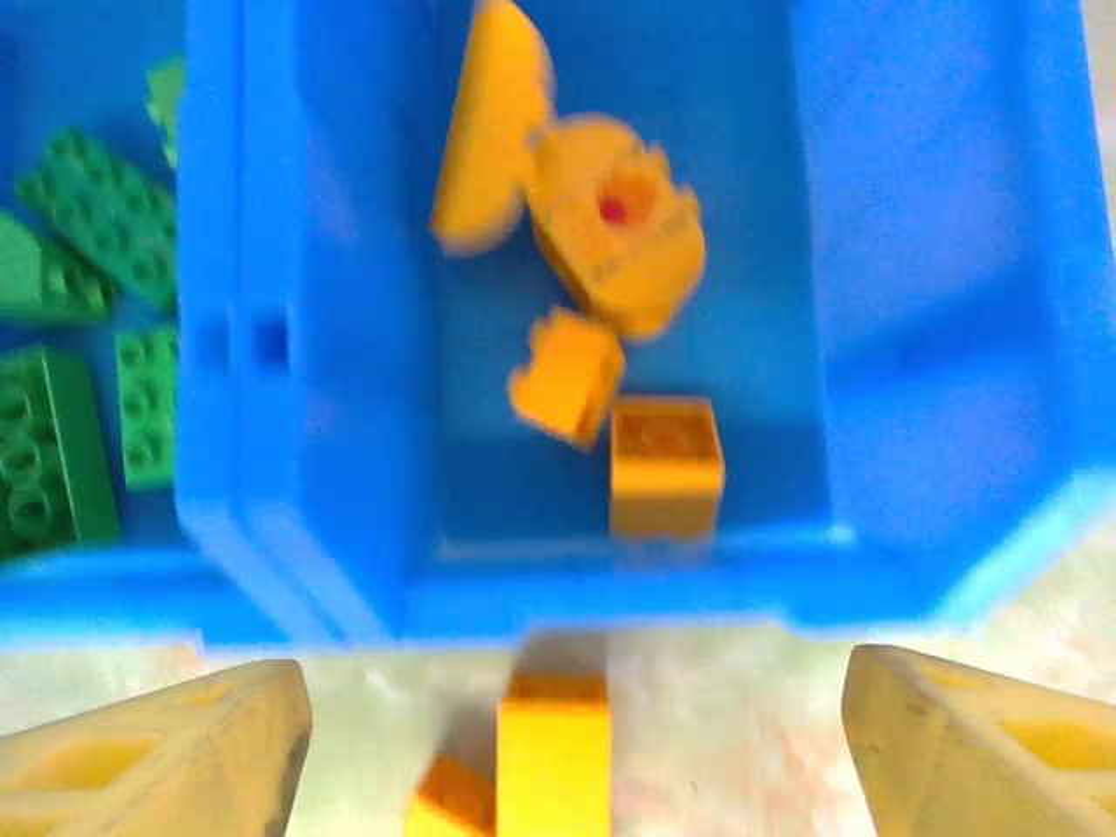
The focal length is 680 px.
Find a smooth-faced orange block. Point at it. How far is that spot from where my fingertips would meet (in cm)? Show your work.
Where the fingertips would meet: at (575, 685), depth ≈ 9.3 cm
Smooth-faced orange block: at (668, 461), depth ≈ 19.5 cm
Ahead = object depth - fingertip depth = 19.5 - 9.3 = 10.2 cm
Right of the fingertips ≈ 2.9 cm
Down from the fingertips ≈ -2.5 cm
Total distance = sqrt(ahead^2 + right^2 + down^2) = sqrt(10.2^2 + 2.9^2 + (-2.5)^2) = 10.9 cm
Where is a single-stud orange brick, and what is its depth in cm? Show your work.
Pixel: (564, 391)
Edges: (543, 430), (590, 321)
Apparent size = sqrt((590 - 543)^2 + (430 - 321)^2) = 119 px
Actual size ≈ 3.4 cm
Distance = focal length * actual size / apparent size = 680 * 3.4 / 119 = 19.4 cm
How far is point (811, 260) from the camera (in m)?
0.226
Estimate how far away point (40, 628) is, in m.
0.174
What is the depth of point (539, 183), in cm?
19.8
